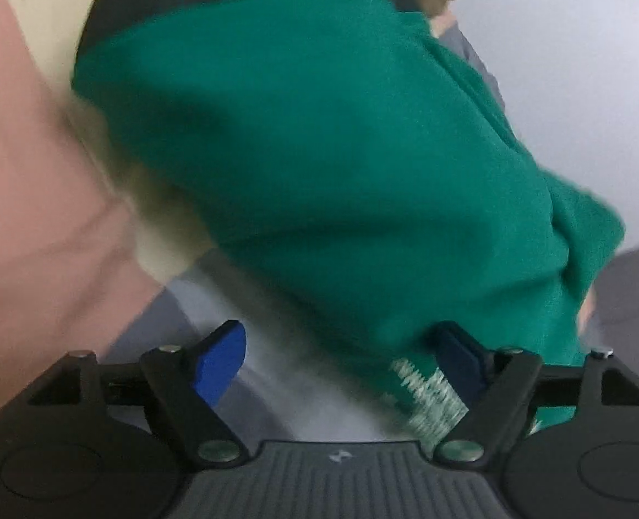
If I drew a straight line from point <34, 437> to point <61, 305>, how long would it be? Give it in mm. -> 77 mm
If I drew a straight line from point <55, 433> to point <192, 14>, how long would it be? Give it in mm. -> 120 mm
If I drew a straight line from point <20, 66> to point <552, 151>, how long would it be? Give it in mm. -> 1659 mm
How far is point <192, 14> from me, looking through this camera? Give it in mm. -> 111 mm
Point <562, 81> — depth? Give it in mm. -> 1207 mm
